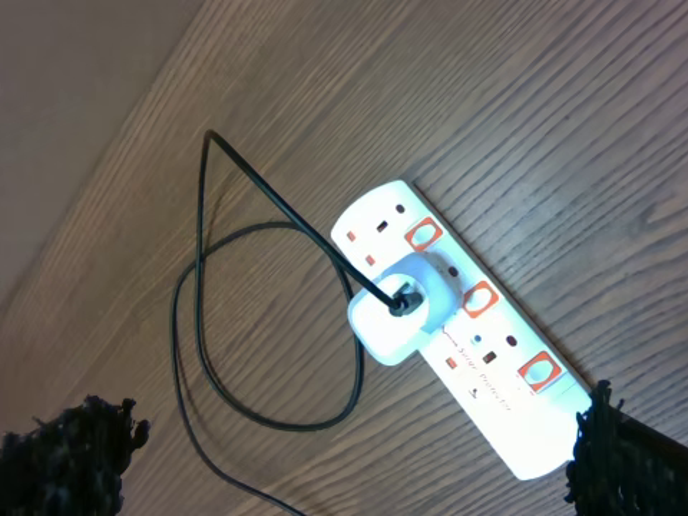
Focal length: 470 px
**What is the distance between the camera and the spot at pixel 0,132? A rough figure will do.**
about 0.42 m

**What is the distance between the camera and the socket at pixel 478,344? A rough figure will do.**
about 0.29 m

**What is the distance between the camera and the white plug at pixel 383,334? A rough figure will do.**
about 0.28 m

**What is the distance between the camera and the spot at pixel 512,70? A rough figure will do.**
about 0.30 m

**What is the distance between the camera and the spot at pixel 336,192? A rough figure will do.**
about 0.37 m

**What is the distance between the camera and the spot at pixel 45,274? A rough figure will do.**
about 0.57 m

